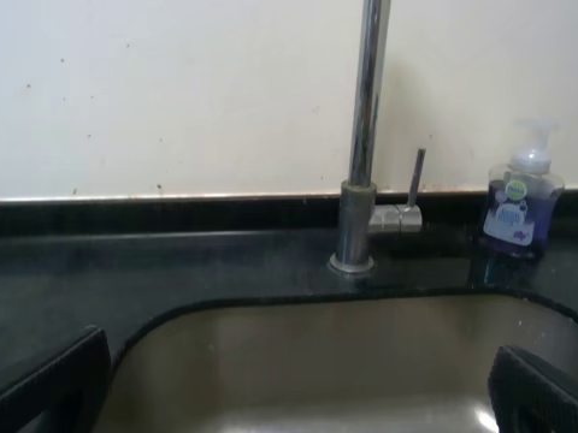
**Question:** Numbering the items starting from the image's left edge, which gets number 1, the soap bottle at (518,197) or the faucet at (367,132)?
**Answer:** The faucet

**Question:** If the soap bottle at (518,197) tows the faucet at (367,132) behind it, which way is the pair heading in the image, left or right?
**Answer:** Right

